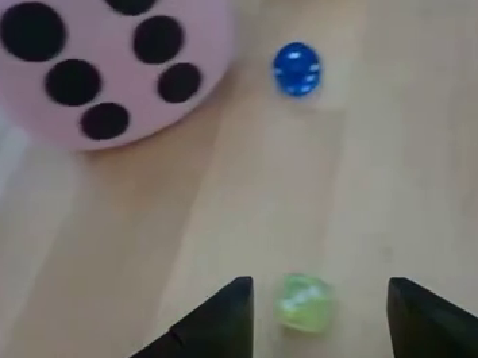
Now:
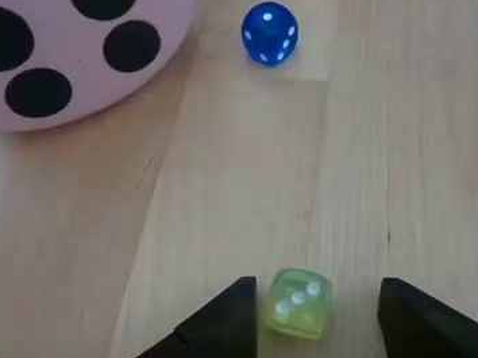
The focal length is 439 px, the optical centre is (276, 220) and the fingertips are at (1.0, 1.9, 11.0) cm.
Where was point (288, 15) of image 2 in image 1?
[311, 54]
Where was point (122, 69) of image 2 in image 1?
[171, 101]
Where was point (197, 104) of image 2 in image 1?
[234, 129]
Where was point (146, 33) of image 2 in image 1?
[191, 72]
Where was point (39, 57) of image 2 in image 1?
[106, 94]
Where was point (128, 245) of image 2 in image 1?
[168, 251]
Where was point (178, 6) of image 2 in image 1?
[218, 50]
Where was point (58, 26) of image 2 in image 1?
[121, 71]
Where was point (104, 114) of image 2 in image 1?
[157, 136]
